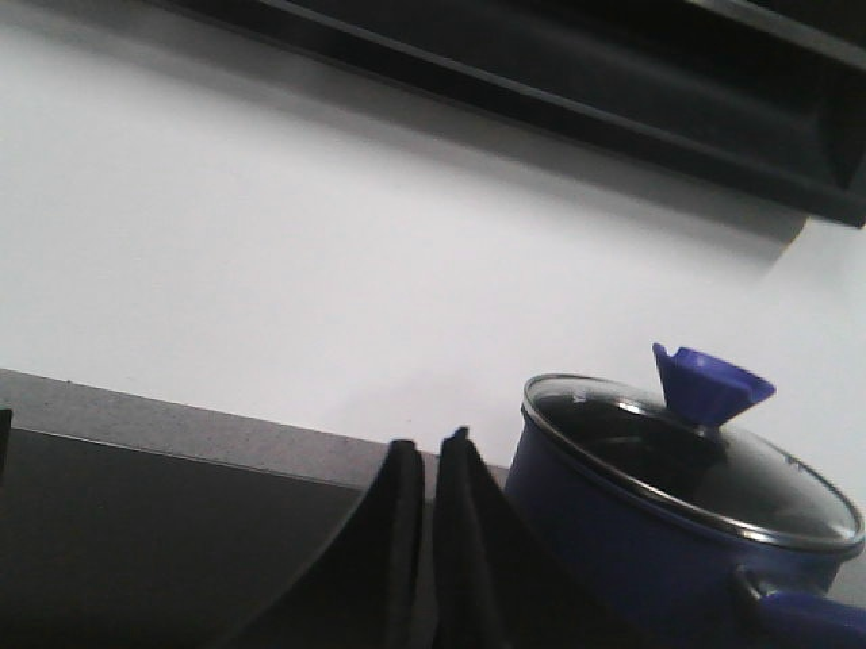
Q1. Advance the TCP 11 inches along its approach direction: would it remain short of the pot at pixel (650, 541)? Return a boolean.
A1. false

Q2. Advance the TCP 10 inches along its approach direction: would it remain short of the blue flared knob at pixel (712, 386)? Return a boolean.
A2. false

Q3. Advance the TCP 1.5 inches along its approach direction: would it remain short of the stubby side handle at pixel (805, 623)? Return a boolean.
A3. true

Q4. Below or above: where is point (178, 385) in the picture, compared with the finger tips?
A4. above

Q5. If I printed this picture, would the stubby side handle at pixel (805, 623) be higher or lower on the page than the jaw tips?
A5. lower

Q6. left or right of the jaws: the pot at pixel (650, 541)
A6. right

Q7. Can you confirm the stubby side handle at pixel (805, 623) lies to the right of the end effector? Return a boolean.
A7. true

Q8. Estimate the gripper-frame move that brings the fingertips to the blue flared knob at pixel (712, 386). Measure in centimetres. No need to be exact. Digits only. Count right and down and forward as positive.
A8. [+13, +8, +18]

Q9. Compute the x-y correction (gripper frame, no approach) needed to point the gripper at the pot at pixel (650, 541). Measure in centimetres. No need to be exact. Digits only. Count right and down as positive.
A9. [+9, +12]

